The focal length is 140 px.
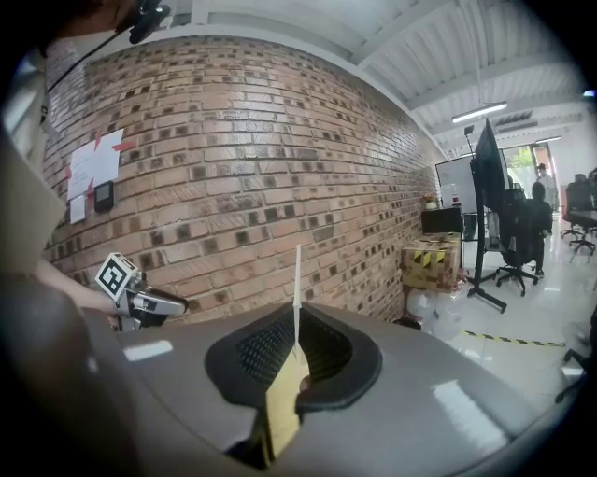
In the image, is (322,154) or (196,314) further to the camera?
(322,154)

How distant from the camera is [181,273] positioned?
0.375 metres

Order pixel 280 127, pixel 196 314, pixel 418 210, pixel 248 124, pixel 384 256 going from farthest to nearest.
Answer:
pixel 418 210 > pixel 384 256 > pixel 280 127 > pixel 248 124 > pixel 196 314

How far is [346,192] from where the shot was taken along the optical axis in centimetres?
68.3

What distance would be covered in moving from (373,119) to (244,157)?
1105 millimetres

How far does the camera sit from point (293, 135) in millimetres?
545

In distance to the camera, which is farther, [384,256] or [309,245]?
[384,256]

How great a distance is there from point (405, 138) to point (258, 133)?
66.67 inches

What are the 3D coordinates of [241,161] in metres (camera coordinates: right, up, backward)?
(-0.208, 0.281, -0.453)

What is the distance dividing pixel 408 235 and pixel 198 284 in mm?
1450

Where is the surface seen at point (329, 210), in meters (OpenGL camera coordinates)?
(0.142, 0.129, -0.633)

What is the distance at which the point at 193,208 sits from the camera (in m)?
0.390

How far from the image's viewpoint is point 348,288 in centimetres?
70.5

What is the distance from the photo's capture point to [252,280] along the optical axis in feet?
1.590

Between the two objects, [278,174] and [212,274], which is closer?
[212,274]

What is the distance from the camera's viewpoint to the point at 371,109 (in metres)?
0.851

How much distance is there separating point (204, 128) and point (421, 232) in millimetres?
1898

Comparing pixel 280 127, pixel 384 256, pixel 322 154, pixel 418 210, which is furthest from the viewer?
pixel 418 210

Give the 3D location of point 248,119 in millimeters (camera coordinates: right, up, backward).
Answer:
(-205, 484, -449)

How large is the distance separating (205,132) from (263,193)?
0.329 m

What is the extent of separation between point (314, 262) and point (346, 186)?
423 millimetres

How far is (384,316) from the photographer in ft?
2.971

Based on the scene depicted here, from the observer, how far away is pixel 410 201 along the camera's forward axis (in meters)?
1.081
